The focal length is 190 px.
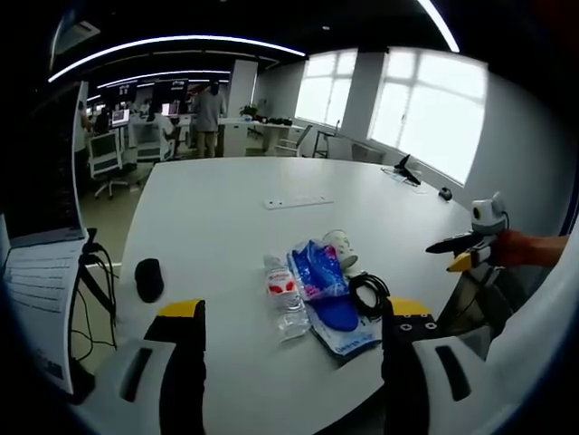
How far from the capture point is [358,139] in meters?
2.998

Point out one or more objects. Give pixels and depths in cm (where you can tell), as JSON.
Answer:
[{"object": "tipped paper cup", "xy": [342, 247], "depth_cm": 42.9}, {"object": "white power strip", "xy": [298, 201], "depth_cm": 71.0}, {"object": "white round table", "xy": [218, 217], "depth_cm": 53.0}, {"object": "laptop", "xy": [41, 273]}, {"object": "coiled black cable", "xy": [370, 294]}, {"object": "clear plastic bottle", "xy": [284, 299]}]

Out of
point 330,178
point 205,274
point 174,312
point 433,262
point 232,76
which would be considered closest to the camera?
point 174,312

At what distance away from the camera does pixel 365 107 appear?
8.901 feet

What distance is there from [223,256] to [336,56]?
4.509m

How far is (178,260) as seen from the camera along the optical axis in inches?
14.45

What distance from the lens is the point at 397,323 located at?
6.9cm

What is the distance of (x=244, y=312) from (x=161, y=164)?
36.81 inches

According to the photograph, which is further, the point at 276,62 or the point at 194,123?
the point at 276,62

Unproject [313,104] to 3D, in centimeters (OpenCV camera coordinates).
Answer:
(44.7, -262.7, 390.3)

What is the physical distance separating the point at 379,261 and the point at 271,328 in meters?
0.351

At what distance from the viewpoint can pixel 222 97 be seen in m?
2.264

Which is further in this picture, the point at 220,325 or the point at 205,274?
the point at 205,274

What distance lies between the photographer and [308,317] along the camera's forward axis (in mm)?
303

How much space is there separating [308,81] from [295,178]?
4.313m

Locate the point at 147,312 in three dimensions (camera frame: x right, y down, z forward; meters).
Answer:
(-0.271, 0.175, 0.241)

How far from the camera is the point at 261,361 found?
0.234m

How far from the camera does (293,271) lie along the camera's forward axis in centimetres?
38.8
